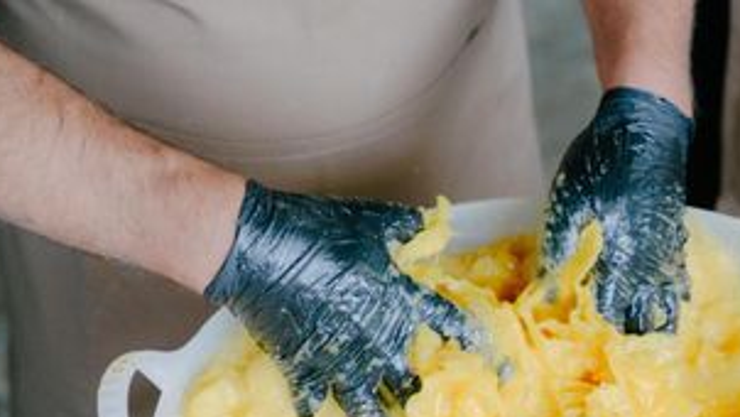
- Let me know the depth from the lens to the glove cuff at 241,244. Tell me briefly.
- Maybe 123 cm.
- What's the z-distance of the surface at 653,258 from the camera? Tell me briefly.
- It's 132 cm away.
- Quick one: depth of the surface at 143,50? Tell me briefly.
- Close to 143 cm.
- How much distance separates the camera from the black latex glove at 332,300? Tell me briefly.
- About 125 cm.
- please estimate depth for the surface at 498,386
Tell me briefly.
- I'd say 126 cm.
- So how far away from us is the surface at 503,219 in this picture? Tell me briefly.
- It's about 137 cm away.
